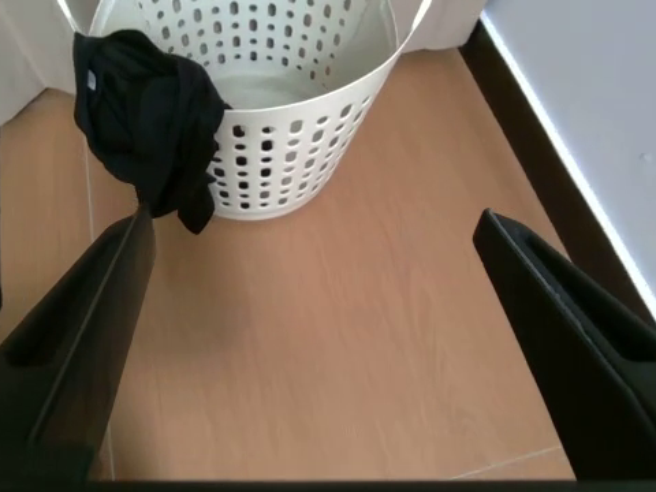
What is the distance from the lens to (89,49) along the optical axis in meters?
0.49

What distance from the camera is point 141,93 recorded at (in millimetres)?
471

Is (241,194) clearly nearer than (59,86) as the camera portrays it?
Yes

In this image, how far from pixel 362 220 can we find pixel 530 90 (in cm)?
42.0

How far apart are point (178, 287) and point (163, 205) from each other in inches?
7.84

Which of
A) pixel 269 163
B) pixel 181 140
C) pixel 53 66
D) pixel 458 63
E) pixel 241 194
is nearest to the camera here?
pixel 181 140

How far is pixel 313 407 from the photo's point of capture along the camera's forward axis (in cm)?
69.6

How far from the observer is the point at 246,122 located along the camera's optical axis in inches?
20.24

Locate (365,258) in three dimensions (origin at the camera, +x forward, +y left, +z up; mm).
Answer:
(817, -65, -23)

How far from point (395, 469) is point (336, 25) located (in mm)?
719

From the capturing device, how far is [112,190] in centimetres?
79.9

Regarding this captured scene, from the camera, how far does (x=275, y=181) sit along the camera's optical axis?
66.4cm

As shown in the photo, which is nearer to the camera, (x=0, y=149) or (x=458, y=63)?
(x=0, y=149)

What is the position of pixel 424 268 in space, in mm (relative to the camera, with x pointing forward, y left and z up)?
(829, -171, -40)

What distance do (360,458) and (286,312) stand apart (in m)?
0.25

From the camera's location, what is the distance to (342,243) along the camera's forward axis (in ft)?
2.70

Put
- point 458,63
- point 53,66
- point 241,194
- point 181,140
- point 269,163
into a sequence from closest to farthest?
point 181,140, point 269,163, point 241,194, point 53,66, point 458,63

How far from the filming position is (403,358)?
29.67 inches

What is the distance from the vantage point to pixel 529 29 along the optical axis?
881mm

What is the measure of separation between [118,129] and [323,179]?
0.34 metres

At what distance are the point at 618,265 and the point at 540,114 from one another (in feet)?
1.02

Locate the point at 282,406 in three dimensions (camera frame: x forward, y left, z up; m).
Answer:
(0.689, 0.072, -0.249)
